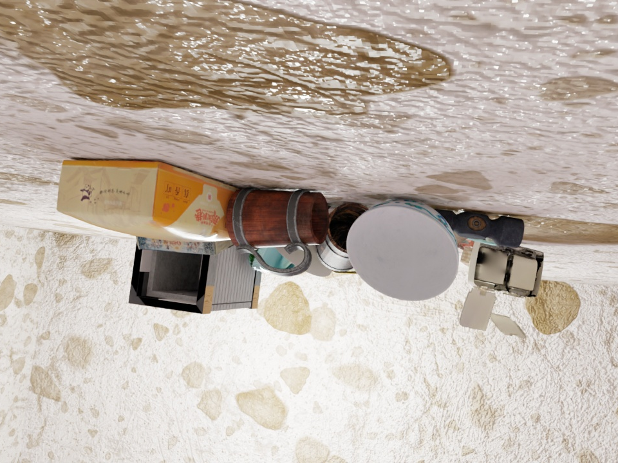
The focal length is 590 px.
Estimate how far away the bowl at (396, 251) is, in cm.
76.3
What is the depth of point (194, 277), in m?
1.052
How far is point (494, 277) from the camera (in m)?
1.123
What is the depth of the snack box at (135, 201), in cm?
74.3
